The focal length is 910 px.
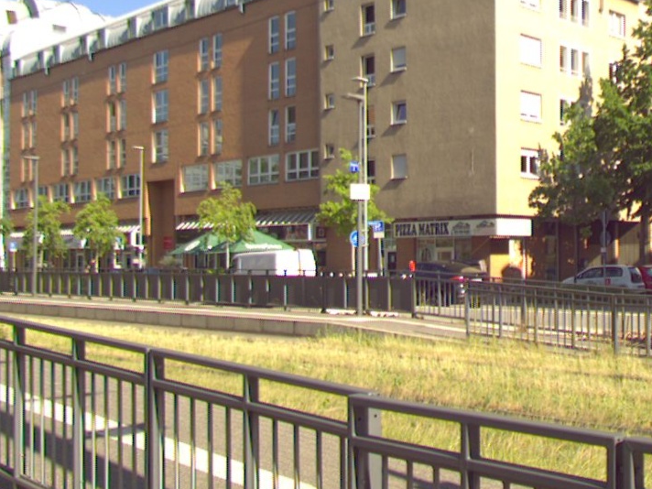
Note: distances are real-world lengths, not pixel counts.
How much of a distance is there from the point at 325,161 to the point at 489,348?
38.3m

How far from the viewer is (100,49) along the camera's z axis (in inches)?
2928

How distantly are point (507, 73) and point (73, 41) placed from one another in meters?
46.9

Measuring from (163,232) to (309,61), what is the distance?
2060 centimetres

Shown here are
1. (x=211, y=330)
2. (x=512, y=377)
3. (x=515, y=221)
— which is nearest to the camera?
(x=512, y=377)

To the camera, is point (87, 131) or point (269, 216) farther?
point (87, 131)

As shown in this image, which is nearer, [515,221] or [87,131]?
[515,221]

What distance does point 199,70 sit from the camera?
208 feet

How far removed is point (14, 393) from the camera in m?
8.36

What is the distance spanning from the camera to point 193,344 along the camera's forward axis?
16.9 m

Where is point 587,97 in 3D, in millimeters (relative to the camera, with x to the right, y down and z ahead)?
(13874, -7597, 47095)

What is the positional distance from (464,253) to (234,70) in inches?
868

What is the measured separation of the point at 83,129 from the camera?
75846 millimetres

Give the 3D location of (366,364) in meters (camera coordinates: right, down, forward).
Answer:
(0.62, 1.70, 13.36)

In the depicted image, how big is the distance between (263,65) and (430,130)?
16.0 meters

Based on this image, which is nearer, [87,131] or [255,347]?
[255,347]

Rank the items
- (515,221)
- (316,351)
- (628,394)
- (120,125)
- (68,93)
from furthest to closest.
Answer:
(68,93) → (120,125) → (515,221) → (316,351) → (628,394)

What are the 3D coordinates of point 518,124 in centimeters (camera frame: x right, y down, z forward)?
(933, -567, 4331)

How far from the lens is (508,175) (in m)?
42.7

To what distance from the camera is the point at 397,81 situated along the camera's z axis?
47.2 metres

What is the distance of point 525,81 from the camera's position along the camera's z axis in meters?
43.7

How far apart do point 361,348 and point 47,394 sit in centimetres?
772

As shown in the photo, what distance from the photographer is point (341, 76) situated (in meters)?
50.6
